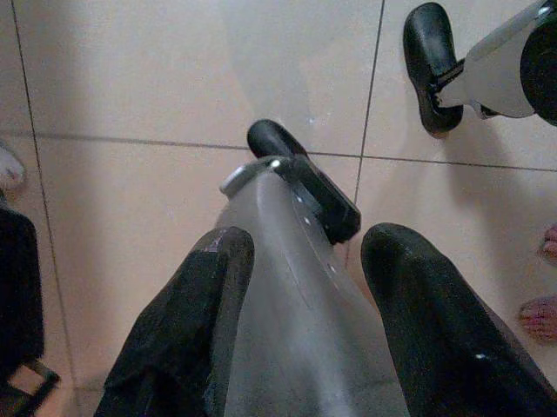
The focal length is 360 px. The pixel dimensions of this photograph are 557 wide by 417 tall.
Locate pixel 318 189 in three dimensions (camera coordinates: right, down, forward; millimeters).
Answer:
(30, -15, 288)

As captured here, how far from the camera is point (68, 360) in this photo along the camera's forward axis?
73.4 cm

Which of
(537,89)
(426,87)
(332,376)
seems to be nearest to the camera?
(332,376)

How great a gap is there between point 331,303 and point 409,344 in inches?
2.20

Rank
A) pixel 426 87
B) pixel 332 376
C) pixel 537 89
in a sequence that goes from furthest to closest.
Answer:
1. pixel 426 87
2. pixel 537 89
3. pixel 332 376

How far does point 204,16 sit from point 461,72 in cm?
37.1

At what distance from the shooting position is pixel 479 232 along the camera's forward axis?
2.127ft

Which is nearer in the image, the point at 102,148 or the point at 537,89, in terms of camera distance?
the point at 537,89

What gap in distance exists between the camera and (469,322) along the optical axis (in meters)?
0.062

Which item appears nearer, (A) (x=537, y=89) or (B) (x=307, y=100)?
(A) (x=537, y=89)

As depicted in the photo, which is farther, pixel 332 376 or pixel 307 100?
pixel 307 100

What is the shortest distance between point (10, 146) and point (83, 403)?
0.581m

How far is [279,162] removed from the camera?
0.983 feet

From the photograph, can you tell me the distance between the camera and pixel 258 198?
0.204 meters

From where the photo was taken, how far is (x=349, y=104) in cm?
57.1

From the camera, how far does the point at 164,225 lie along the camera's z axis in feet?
2.078

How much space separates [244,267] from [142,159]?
21.85 inches

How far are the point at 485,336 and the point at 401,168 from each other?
1.928ft

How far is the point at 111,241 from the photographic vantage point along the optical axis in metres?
0.640

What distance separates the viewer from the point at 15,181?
0.569m

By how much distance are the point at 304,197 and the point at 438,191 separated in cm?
42.4

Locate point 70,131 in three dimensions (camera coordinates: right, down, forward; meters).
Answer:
(-0.344, -0.125, 0.576)

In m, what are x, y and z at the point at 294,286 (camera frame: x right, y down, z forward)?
(0.005, 0.030, 0.136)
